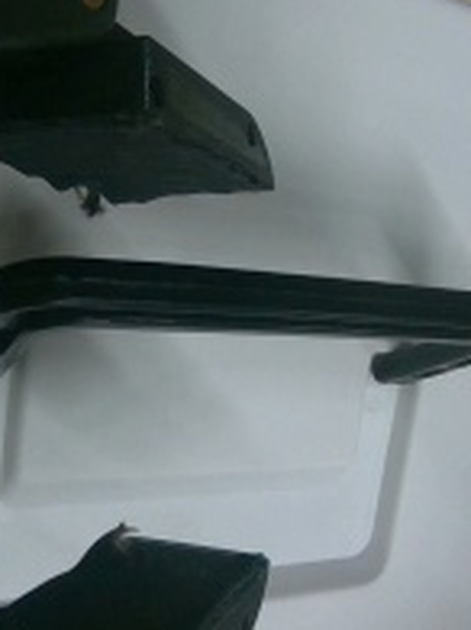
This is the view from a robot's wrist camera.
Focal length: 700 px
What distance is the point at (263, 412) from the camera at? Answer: About 0.152 m
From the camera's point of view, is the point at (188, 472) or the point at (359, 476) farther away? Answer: The point at (359, 476)
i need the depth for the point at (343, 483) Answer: About 0.171 m
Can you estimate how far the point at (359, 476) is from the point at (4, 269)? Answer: About 0.113 m
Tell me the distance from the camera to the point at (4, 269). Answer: About 0.088 m
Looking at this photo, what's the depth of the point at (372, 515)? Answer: About 0.177 m
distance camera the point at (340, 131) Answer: About 0.148 m
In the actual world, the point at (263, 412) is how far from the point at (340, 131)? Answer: About 0.062 m
